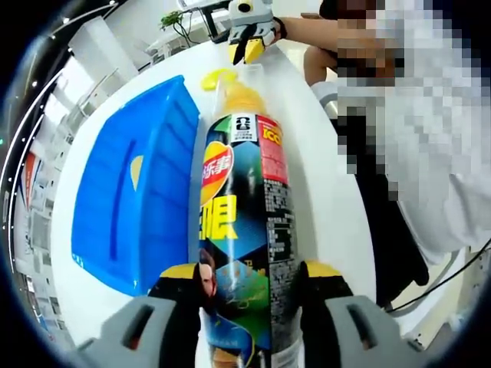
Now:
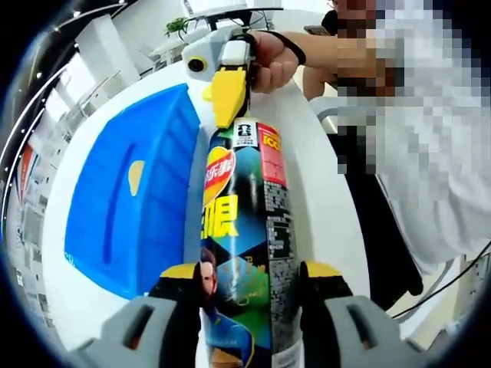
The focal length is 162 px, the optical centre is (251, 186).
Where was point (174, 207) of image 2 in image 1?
[175, 203]
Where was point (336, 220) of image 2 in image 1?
[339, 213]
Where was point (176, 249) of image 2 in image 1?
[180, 245]
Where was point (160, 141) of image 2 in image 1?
[158, 138]
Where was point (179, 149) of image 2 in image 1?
[178, 143]
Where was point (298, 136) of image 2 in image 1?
[300, 125]
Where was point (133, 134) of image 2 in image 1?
[133, 129]
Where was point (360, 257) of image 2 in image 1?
[363, 252]
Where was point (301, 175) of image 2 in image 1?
[303, 166]
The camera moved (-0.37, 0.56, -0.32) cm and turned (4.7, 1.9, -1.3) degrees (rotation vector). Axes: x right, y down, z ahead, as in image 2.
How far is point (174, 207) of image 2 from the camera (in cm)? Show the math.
Match in image 1: (175, 203)
Lens distortion: too large to triangulate
Estimated depth ≈ 13.5 cm
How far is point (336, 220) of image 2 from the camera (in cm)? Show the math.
Match in image 1: (339, 213)
Lens distortion: too large to triangulate
Estimated depth ≈ 13.8 cm
